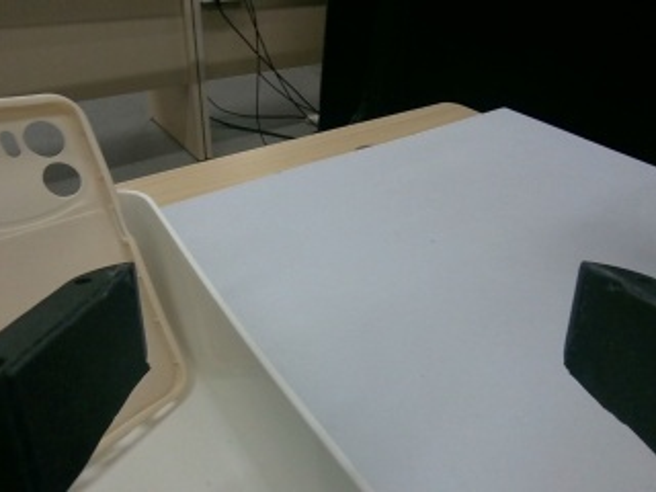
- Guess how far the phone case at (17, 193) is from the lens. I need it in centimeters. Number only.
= 20.0
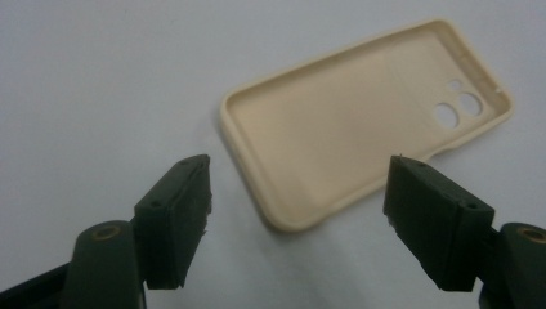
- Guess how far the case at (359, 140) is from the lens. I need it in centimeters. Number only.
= 15.8
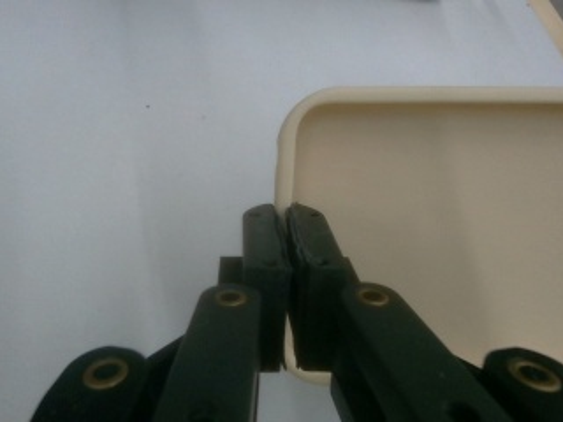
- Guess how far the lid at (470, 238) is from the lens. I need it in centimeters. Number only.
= 11.5
